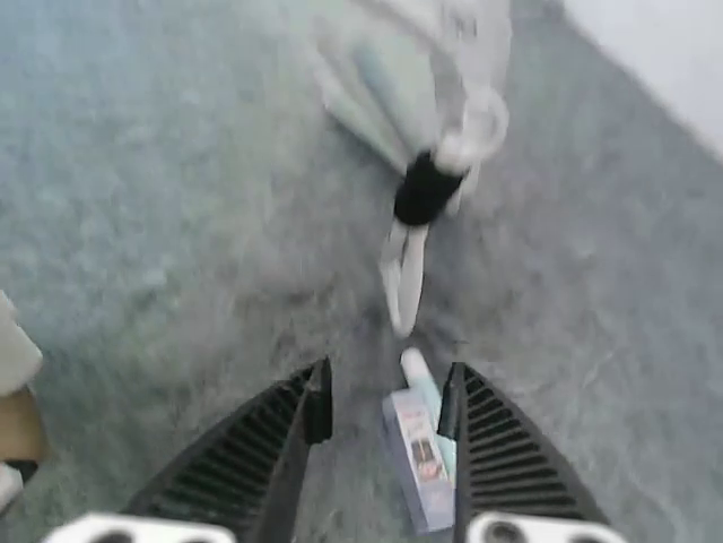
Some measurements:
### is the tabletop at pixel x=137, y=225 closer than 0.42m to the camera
Yes

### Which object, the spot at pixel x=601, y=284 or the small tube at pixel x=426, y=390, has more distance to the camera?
It would be the spot at pixel x=601, y=284.

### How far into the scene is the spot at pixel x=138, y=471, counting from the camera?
21.3cm, roughly.

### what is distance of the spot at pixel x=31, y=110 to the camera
It's roughly 28.4cm from the lens.

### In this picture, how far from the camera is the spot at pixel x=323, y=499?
About 22.3cm.

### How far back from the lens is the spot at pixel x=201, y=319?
Looks like 24.9cm.

